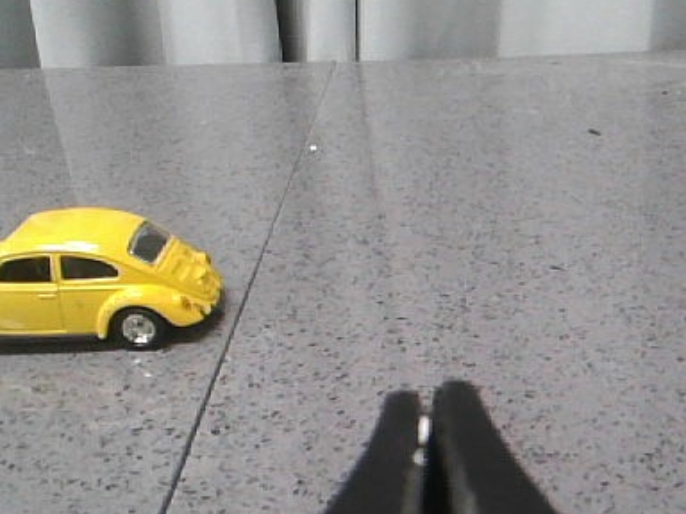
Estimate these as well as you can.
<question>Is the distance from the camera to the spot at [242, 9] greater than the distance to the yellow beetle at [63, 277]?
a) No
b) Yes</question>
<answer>b)</answer>
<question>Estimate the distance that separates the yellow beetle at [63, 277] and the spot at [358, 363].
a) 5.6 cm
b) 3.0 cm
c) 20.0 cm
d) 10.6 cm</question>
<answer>d)</answer>
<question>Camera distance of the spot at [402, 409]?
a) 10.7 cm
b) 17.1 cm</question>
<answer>a)</answer>
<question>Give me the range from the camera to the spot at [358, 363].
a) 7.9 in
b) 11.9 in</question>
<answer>b)</answer>
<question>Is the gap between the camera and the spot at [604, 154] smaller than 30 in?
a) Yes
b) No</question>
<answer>a)</answer>
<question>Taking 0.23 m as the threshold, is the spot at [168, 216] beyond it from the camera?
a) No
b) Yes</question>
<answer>b)</answer>
